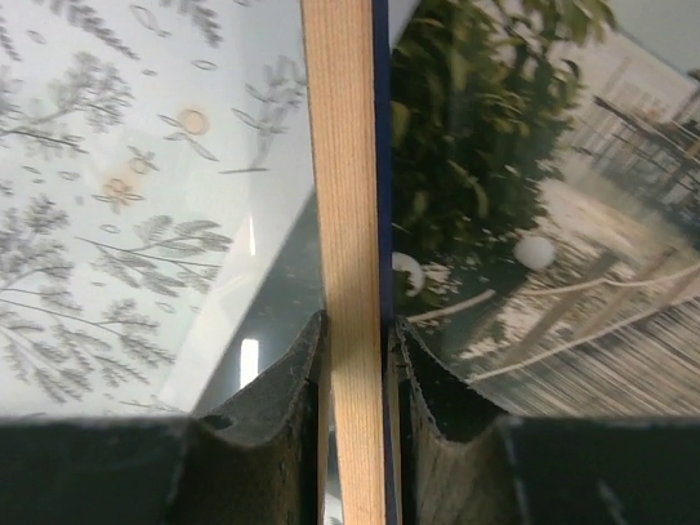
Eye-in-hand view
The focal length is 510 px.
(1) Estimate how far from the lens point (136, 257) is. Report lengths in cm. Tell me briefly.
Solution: Maybe 20 centimeters.
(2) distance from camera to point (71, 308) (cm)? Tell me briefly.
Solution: Looks like 22 centimeters.
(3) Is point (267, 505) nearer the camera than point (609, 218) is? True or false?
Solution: true
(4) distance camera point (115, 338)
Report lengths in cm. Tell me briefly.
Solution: 22 centimeters, roughly.
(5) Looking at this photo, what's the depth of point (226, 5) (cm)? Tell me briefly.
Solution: 15 centimeters from the camera.
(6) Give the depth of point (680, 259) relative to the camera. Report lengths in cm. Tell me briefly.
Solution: That's 16 centimeters.
